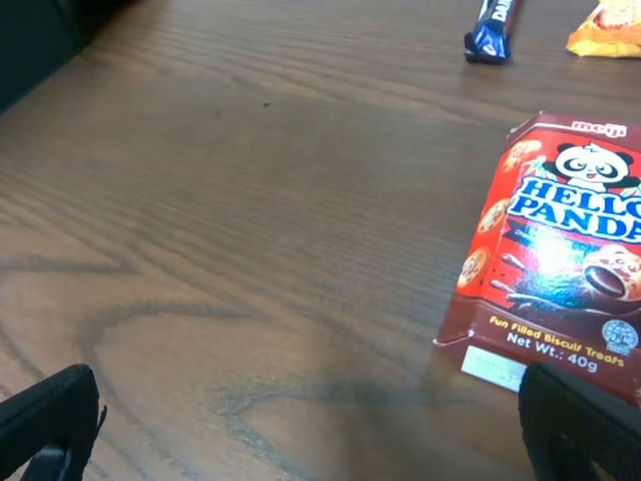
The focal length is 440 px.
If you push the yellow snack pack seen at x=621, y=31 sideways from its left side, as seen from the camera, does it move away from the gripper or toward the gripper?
away from the gripper
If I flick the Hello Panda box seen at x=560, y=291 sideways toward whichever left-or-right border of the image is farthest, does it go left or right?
left
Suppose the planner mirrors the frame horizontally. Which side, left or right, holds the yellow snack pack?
left
